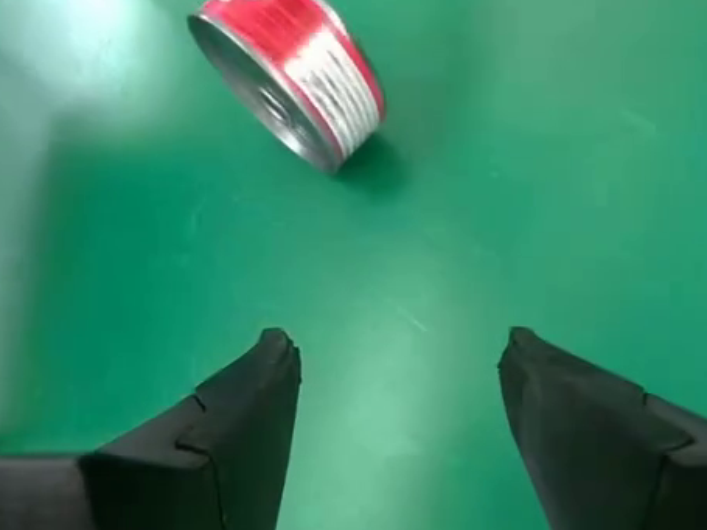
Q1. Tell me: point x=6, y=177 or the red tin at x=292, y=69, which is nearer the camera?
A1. the red tin at x=292, y=69

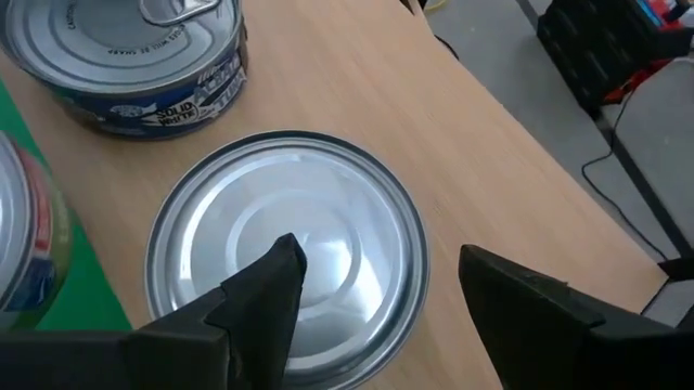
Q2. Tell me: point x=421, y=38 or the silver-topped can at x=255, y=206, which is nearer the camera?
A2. the silver-topped can at x=255, y=206

